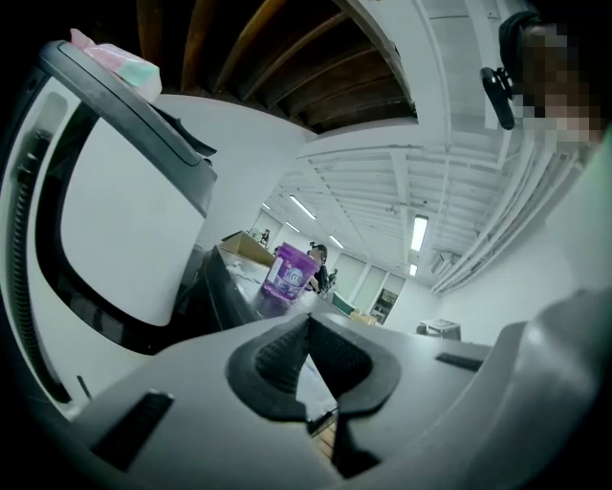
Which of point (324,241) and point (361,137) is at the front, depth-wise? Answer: point (361,137)
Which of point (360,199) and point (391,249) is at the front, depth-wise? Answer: point (360,199)
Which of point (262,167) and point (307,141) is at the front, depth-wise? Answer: point (262,167)
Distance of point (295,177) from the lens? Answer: 3.28 m
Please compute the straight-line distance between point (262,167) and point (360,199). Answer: 2.03 m
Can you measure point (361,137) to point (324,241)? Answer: 4.61 m
